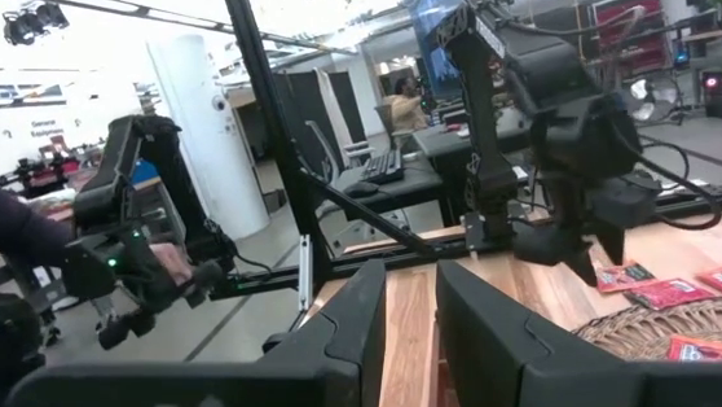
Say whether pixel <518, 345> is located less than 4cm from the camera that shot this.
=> no
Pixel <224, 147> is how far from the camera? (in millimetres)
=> 4059mm
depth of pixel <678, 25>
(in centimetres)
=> 430.9cm
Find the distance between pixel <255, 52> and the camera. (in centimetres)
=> 76.4cm
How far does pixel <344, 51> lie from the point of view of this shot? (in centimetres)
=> 483.7cm
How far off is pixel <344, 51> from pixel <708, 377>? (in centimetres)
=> 512.2cm
